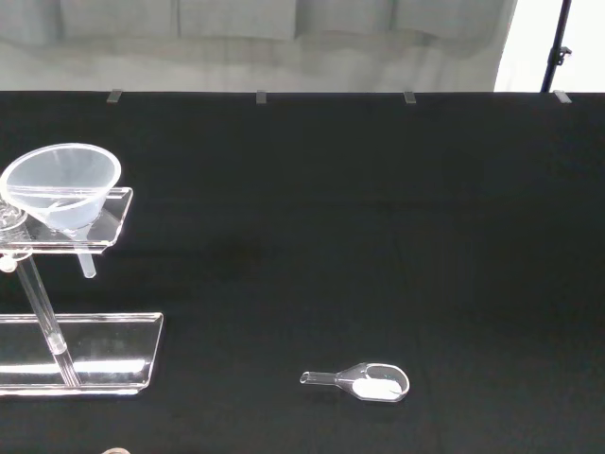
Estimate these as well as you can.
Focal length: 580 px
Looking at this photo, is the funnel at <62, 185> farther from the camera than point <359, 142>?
No.
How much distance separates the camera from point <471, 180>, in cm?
Seen from the camera, point <471, 180> lies at a depth of 86.0 centimetres.
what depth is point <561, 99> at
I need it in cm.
Measured from the camera, point <561, 99> is 106.1 centimetres away.
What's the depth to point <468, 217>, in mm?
The z-distance from the camera to point <468, 217> is 793 millimetres.
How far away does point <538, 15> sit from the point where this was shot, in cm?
The depth of point <538, 15> is 126.1 centimetres.
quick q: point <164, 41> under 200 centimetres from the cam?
Yes.
